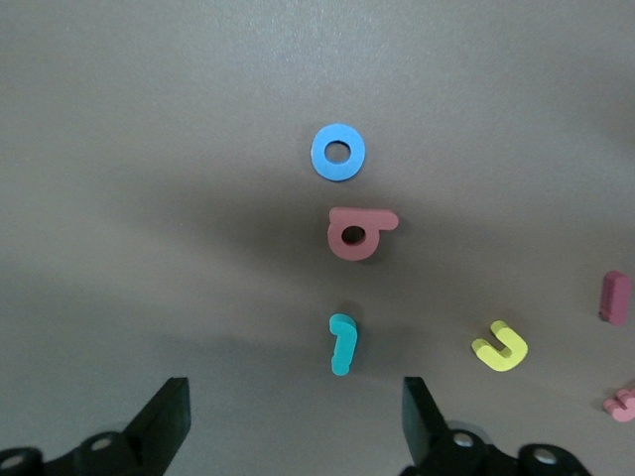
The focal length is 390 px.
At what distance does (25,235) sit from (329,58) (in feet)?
0.550

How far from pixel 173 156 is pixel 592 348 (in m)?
0.243

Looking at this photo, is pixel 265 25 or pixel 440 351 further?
pixel 440 351

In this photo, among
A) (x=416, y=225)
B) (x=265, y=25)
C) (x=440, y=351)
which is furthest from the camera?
(x=440, y=351)

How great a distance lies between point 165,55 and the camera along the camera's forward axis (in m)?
0.163

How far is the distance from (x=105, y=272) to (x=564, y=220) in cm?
23.0

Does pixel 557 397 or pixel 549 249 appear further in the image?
pixel 557 397

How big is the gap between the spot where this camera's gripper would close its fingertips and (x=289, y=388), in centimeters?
5.5

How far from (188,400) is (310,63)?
0.488 feet

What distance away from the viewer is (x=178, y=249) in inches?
7.45

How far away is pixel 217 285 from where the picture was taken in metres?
0.195

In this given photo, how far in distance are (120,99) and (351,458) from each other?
231mm

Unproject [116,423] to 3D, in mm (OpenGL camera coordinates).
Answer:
(-118, -105, -220)

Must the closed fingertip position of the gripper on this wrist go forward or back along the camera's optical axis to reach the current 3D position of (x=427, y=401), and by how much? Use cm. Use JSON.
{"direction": "back", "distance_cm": 3.5}

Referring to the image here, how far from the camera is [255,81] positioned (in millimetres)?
167

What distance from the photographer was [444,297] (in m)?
0.200

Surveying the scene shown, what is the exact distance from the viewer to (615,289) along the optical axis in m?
0.194

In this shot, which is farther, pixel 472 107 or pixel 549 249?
pixel 549 249

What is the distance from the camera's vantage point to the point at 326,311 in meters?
0.201

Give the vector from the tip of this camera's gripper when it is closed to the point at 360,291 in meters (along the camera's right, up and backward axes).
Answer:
(0.031, 0.037, -0.034)

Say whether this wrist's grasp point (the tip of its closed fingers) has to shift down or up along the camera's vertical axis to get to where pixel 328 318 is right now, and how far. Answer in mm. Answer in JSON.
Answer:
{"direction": "up", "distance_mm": 22}

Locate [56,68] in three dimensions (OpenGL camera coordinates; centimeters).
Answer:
(-11.4, 7.5, -16.4)

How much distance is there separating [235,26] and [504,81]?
0.119 metres

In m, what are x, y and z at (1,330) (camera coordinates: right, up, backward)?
(-0.168, -0.047, -0.201)

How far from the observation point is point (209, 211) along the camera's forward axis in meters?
0.184

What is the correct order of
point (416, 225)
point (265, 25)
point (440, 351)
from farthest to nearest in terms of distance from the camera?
point (440, 351) → point (416, 225) → point (265, 25)

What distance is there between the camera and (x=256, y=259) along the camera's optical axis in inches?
7.54
